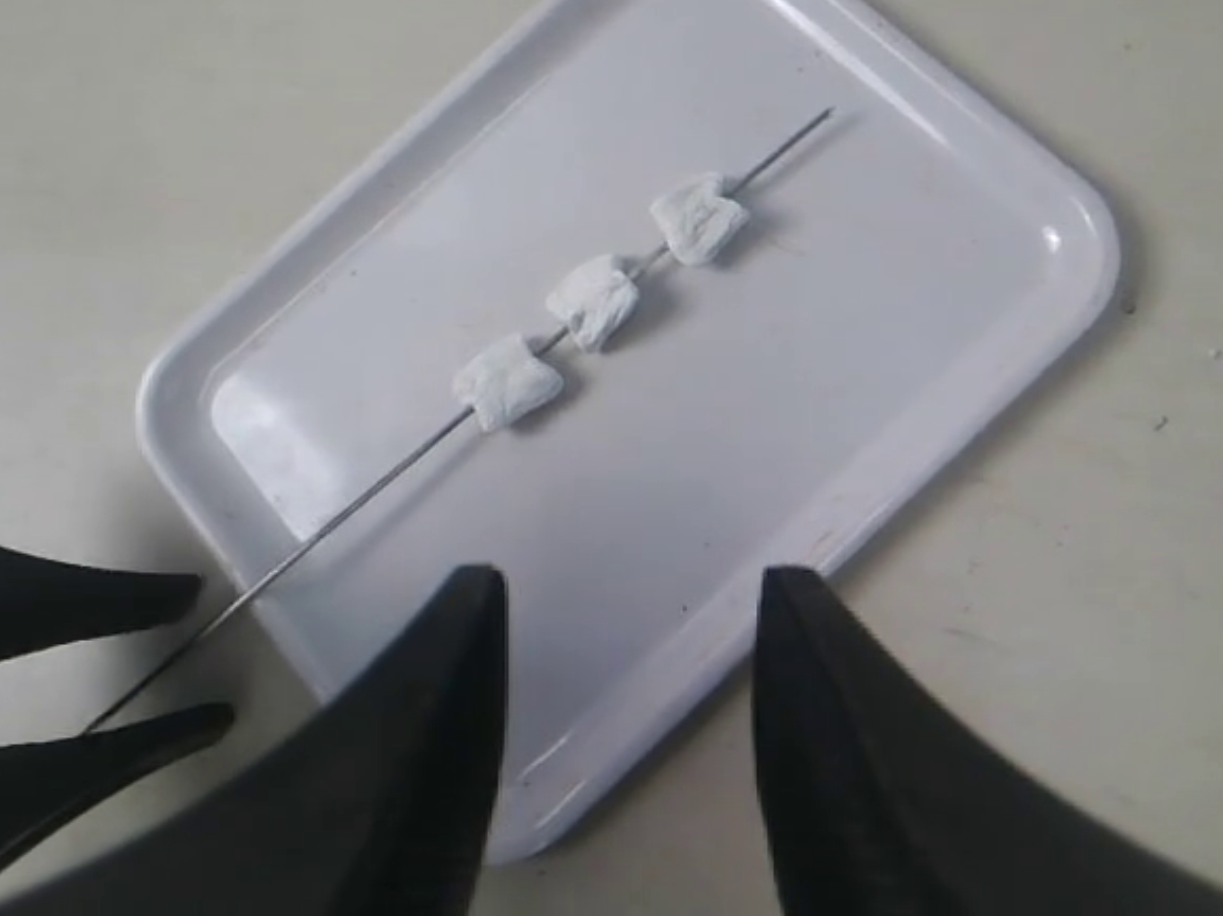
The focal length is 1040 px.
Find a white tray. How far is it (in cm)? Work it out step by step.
Location: (923, 257)
Opposite edges: (292, 660), (921, 54)
Size in pixels = √((921 - 292)² + (660 - 54)²) = 873 px
Actual size ≈ 25.9 cm
Distance = focal length × actual size / size in pixels = 1040 × 25.9 / 873 = 30.9 cm
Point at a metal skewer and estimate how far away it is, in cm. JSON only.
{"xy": [649, 259], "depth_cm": 32.4}
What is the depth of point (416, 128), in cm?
34.3
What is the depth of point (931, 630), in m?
0.29
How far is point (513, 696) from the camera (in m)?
0.30
